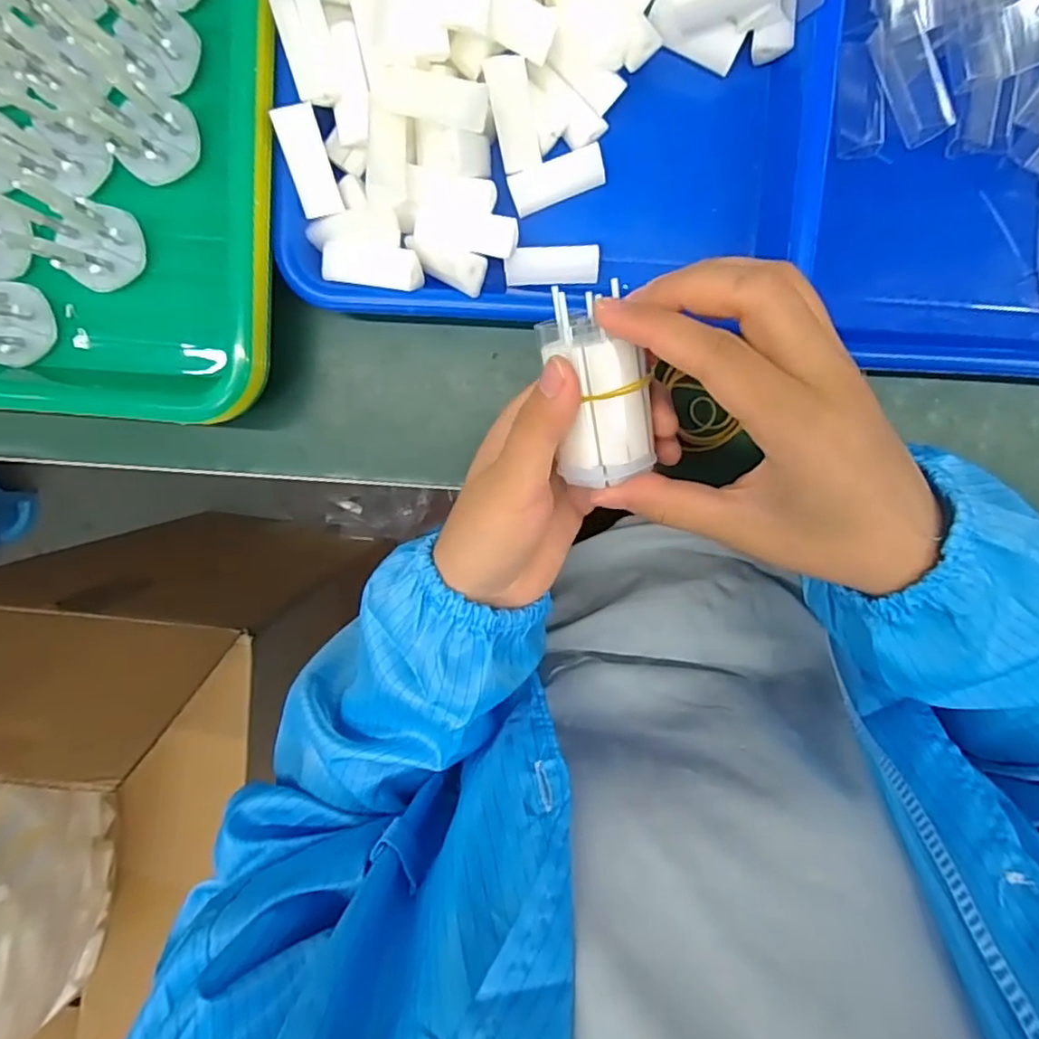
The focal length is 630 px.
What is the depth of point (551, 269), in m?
0.301
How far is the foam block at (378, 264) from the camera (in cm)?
29.1
